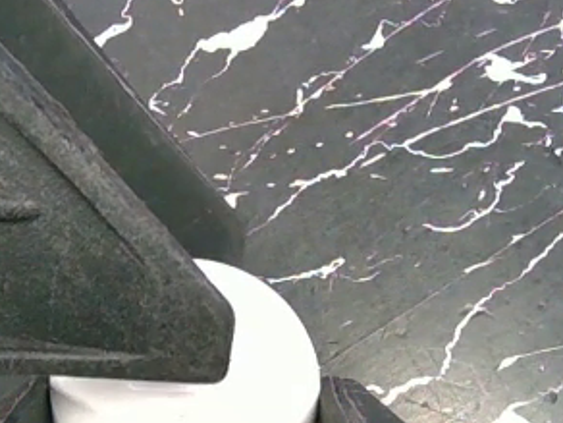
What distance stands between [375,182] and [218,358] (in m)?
0.176

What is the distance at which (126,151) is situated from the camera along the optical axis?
0.144m

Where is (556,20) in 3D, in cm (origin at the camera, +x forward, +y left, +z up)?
(28.9, -9.8, 6.8)

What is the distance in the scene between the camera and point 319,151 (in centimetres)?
28.5

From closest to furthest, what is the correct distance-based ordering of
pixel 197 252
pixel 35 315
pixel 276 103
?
pixel 35 315
pixel 197 252
pixel 276 103

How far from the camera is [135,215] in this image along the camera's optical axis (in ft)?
0.335

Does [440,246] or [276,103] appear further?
[276,103]

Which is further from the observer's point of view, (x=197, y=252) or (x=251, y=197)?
(x=251, y=197)

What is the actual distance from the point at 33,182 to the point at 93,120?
0.144 ft

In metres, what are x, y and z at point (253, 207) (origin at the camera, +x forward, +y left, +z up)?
(0.281, 0.011, 0.001)

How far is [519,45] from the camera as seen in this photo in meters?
0.287

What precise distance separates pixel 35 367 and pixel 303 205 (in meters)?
0.181

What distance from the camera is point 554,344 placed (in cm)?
24.9

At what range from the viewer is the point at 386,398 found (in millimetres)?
251

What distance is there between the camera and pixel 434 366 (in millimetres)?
252

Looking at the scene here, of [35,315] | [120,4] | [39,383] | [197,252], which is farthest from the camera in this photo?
[120,4]

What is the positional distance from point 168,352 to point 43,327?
1.8 centimetres

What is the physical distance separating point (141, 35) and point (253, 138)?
0.067 metres

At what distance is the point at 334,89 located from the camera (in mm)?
292

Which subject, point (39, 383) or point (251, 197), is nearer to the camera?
point (39, 383)

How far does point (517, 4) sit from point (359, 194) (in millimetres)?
91

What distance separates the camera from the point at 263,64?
300mm

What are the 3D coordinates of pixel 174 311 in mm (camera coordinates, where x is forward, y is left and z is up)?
(106, 15, -14)
